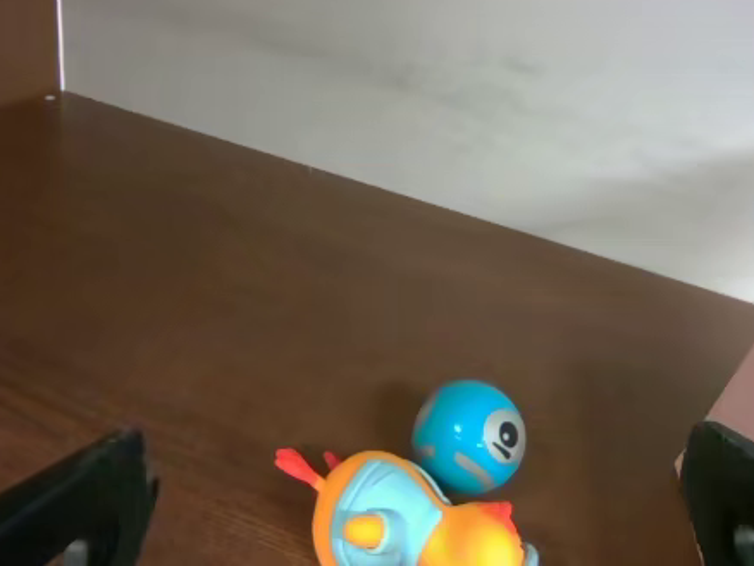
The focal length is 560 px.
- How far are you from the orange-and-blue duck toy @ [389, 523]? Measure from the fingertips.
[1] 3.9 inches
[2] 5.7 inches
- [2] 5.7 inches
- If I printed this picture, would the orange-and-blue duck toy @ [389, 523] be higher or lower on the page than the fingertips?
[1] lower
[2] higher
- [1] lower
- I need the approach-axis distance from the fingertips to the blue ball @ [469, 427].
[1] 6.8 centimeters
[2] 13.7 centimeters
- [2] 13.7 centimeters
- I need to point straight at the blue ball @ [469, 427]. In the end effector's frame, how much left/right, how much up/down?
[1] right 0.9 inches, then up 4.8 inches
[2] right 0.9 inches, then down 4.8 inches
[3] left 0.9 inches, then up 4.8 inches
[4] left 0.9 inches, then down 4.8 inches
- [2] right 0.9 inches, then down 4.8 inches
